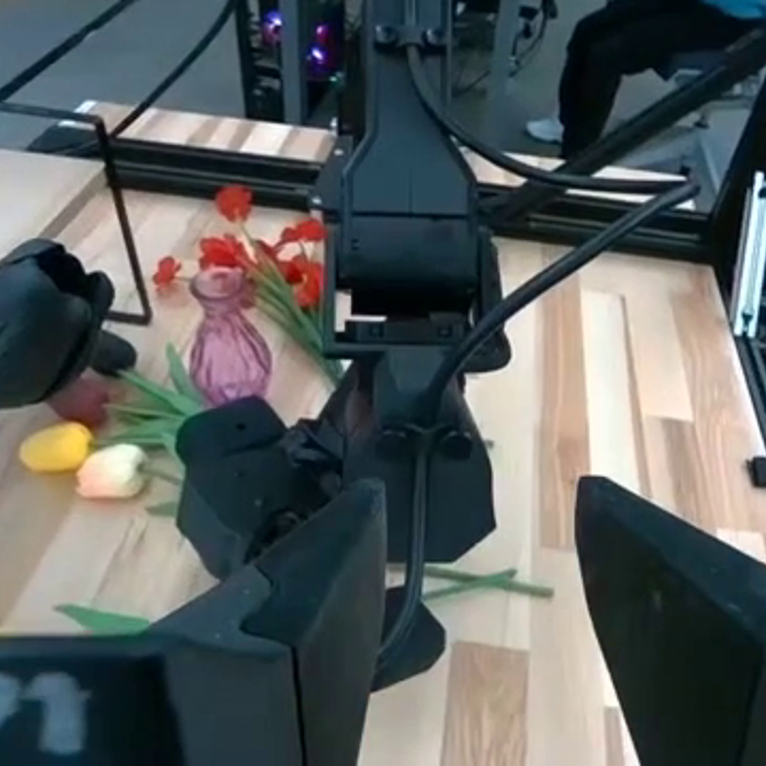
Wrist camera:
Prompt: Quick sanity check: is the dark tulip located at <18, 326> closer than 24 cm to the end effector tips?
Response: Yes.

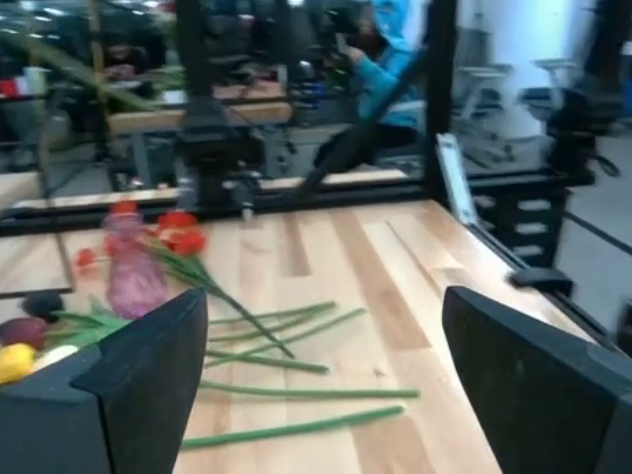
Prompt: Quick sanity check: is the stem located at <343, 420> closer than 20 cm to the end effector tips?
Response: No.

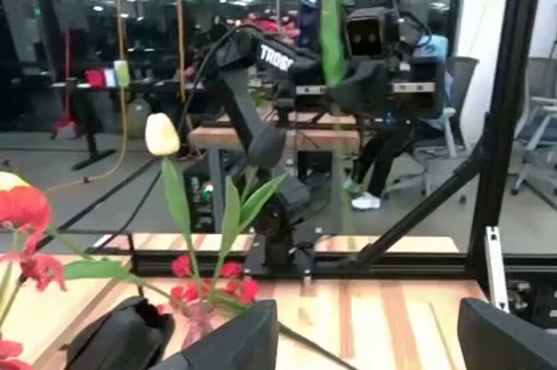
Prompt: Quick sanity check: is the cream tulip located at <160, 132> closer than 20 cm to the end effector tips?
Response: No.

